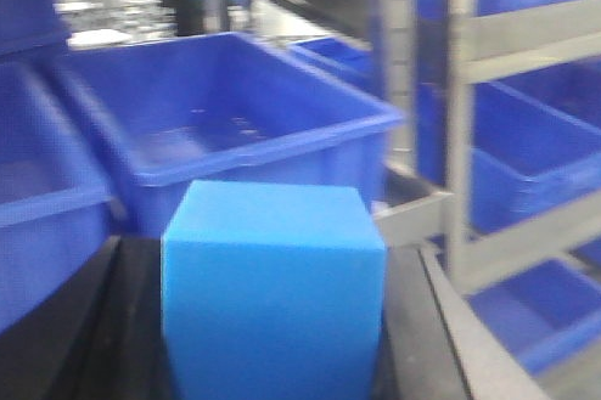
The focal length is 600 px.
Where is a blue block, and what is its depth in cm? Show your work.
Position in the image: (275, 268)
Edge pixels: (163, 307), (380, 314)
Span in pixels = sqrt((380 - 163)^2 + (314 - 307)^2) = 217 px
True span ≈ 3.3 cm
Depth = focal length * true span / span in pixels = 600 * 3.3 / 217 = 9.1 cm
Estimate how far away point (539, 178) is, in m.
1.109
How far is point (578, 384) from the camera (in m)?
1.505
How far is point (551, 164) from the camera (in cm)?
137.7
